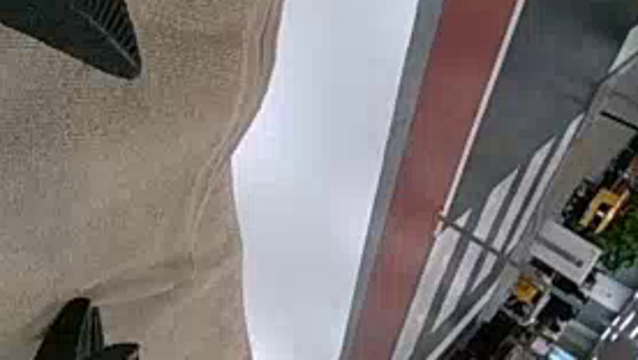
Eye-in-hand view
Please estimate how far the point at (576, 40) lies from the point at (454, 26).
Options: 1.094m | 2.253m | 1.570m
2.253m

distance the point at (218, 236) and the point at (38, 58)
Options: 0.315m | 0.205m | 0.086m | 0.133m
0.205m

Under 1m from the camera, the point at (218, 236)?
Options: No | Yes
Yes

How far would I have to move to get from the point at (308, 137) to the point at (431, 165) in a straight line?
Options: 2.765m | 9.292m | 1.508m | 5.069m
2.765m

